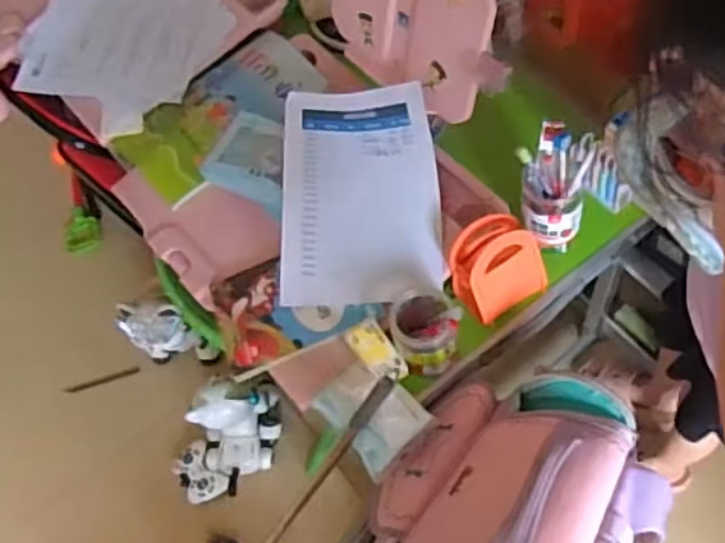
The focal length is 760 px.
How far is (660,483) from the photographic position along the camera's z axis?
815mm

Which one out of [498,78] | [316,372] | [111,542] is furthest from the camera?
[111,542]

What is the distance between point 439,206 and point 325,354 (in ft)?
0.80

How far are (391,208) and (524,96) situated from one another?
0.43 m

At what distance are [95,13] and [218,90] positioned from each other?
11.82 inches

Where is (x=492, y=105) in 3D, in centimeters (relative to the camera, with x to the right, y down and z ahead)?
(23.3, -29.4, 131.8)

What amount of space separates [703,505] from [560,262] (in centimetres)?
67.3

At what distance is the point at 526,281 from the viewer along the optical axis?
993 mm

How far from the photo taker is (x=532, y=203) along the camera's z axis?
1.00 meters

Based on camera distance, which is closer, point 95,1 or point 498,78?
point 498,78

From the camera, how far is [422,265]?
1011 millimetres

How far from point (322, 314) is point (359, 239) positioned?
0.11 m

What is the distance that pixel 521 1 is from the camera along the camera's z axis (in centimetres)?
128.6

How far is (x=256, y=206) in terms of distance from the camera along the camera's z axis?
1.10 m

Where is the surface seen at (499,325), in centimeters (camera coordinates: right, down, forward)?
(18.7, 7.2, 100.7)

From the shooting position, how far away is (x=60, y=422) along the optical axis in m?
1.70

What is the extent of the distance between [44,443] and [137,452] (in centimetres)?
20.7

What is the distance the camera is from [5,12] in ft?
4.61

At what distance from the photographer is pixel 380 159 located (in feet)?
3.44

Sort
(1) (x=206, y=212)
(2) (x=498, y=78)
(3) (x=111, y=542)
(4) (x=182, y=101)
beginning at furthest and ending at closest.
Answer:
(3) (x=111, y=542), (4) (x=182, y=101), (1) (x=206, y=212), (2) (x=498, y=78)

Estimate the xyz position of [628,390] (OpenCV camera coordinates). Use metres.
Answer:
(0.523, 0.233, 1.425)

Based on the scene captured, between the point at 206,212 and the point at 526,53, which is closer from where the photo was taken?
the point at 206,212

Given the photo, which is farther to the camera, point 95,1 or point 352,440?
point 95,1
